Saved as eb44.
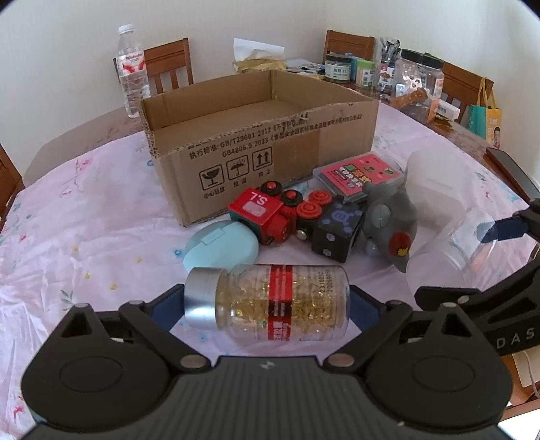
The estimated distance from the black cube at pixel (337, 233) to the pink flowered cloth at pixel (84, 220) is 26.0 centimeters.
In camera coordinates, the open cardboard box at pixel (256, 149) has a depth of 20.3 centimeters.
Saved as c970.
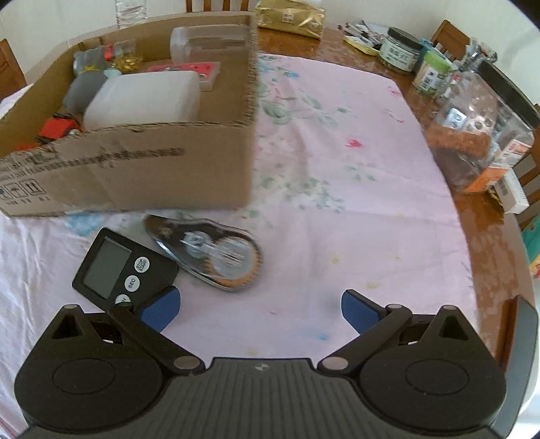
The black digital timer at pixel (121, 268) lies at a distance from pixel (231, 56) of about 25.7 centimeters.
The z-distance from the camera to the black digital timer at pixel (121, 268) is 14.4 centimeters.
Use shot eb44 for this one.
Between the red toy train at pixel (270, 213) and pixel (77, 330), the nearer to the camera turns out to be pixel (77, 330).
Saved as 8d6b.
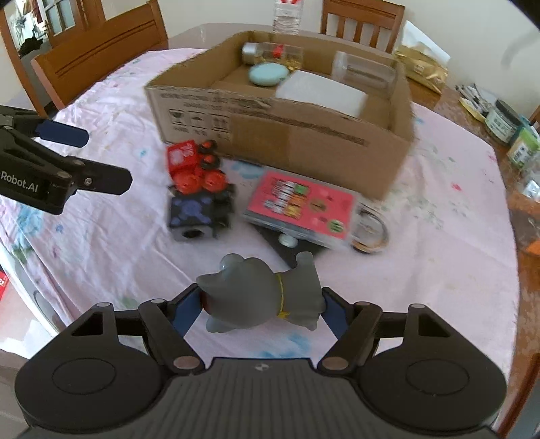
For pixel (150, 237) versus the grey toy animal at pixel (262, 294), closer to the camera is the grey toy animal at pixel (262, 294).
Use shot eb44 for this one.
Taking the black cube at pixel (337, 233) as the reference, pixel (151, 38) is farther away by 71.1 centimeters.
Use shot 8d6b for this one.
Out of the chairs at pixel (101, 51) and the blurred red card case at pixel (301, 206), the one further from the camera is the chairs.
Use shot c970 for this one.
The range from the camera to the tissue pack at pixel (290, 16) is 32.8 centimeters.
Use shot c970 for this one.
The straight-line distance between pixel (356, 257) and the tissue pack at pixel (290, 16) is 43.7 centimeters.
